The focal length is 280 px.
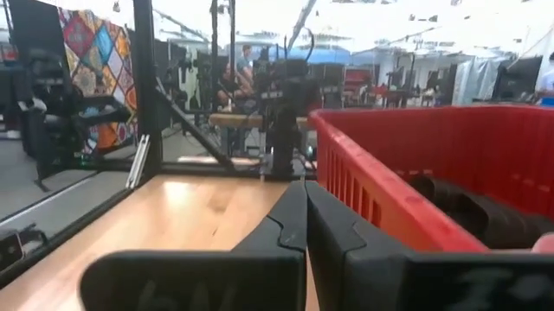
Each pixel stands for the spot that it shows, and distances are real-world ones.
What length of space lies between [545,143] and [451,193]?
19.9 cm

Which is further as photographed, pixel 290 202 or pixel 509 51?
pixel 509 51

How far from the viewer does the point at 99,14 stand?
126.67 inches

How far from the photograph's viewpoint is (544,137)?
516 millimetres

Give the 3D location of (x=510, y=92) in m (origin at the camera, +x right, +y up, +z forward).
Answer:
(3.642, 0.981, 4.333)

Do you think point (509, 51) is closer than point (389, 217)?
No

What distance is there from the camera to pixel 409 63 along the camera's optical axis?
513.3cm

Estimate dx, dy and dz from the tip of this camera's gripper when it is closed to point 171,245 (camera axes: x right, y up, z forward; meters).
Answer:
(-0.184, -0.130, 0.350)

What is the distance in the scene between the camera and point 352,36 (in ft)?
16.823

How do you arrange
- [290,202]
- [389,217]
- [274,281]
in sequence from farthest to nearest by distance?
[389,217] > [290,202] > [274,281]

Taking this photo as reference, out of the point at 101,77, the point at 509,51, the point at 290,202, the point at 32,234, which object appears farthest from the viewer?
the point at 509,51

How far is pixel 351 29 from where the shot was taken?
5108 millimetres

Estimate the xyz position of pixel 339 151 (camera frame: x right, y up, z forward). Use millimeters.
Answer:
(72, 5, 327)

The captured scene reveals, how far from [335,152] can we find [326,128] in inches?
2.26

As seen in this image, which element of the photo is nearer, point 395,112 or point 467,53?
point 395,112

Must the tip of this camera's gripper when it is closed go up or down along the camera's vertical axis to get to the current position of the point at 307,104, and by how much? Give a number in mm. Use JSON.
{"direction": "up", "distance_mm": 130}

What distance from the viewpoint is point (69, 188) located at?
2.222ft

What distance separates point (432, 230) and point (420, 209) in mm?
20

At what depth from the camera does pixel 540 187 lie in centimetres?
52.4

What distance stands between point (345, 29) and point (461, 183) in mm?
5132

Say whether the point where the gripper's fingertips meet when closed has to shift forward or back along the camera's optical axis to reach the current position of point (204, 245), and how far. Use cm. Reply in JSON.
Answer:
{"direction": "forward", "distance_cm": 35.4}

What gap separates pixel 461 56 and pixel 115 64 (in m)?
5.647

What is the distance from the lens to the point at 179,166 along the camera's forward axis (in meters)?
0.819

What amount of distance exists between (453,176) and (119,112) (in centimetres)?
105.3

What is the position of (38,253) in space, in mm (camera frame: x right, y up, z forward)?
(-356, -147, 413)

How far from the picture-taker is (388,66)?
5145mm

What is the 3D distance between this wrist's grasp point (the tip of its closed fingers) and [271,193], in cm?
58.1
